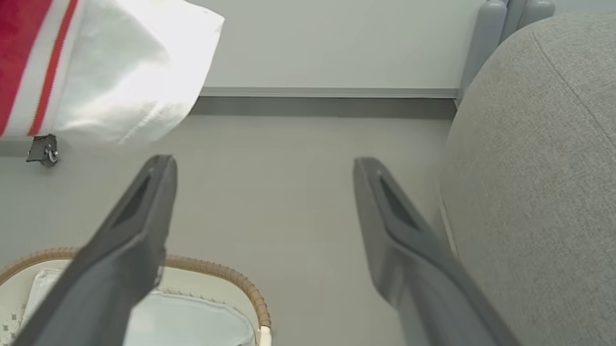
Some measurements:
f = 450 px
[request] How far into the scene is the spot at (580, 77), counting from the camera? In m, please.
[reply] Approximately 0.351 metres
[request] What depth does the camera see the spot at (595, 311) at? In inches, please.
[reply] Approximately 10.8 inches
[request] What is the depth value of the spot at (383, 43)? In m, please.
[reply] Approximately 0.713 metres
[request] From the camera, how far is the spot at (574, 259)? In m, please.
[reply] Approximately 0.295 metres
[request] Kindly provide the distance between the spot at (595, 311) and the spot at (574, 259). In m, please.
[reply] Approximately 0.033 metres
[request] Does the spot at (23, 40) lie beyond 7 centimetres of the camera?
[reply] Yes
